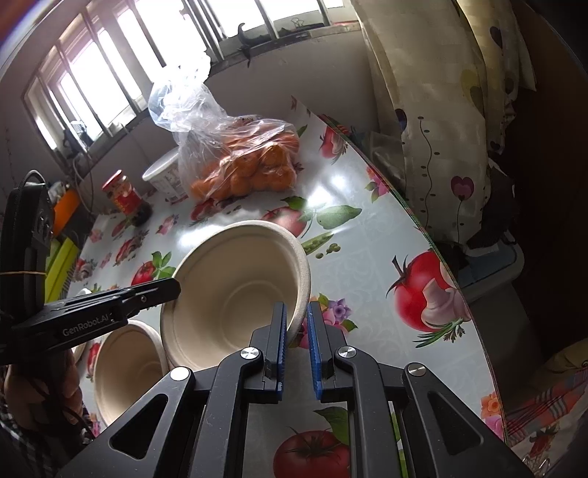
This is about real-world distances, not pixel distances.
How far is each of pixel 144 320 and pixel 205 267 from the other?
0.167m

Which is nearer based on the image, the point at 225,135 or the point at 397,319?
the point at 397,319

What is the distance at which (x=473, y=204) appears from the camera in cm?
28.4

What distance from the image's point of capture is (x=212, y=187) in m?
0.335

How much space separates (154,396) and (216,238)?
152 millimetres

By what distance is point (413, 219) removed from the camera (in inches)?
7.43

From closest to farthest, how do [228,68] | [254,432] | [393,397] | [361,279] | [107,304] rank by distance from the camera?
[393,397] → [107,304] → [254,432] → [361,279] → [228,68]

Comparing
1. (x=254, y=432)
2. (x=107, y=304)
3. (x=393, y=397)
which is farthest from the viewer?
(x=254, y=432)

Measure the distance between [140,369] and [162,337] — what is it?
0.101 m

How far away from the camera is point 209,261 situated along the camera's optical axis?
0.634ft

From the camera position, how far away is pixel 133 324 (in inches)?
6.92

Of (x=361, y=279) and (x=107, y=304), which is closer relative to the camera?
(x=107, y=304)

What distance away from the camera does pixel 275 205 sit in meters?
0.304

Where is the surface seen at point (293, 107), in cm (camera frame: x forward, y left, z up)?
(46.0, 0.0, 33.9)

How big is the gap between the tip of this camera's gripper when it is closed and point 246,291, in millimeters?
79

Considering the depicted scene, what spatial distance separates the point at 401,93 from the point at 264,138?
0.757ft

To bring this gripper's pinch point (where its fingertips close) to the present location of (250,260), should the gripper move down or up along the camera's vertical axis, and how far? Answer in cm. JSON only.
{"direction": "up", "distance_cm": 2.8}

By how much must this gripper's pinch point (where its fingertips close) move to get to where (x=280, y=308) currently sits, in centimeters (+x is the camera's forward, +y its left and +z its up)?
(-1.7, 0.7, 0.7)

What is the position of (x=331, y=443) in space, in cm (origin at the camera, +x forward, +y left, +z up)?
(11.8, -2.8, -14.1)

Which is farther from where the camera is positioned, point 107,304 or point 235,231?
point 235,231

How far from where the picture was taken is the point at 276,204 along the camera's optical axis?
0.305 meters

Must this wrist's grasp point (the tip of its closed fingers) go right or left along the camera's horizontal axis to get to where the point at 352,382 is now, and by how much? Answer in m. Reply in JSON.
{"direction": "right", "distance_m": 0.019}

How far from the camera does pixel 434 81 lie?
0.687 feet

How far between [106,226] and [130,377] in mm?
596

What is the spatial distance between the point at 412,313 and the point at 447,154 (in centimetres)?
27.4

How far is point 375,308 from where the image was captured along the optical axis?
17.4cm

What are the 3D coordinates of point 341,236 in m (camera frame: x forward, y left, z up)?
(0.232, -0.050, 0.014)
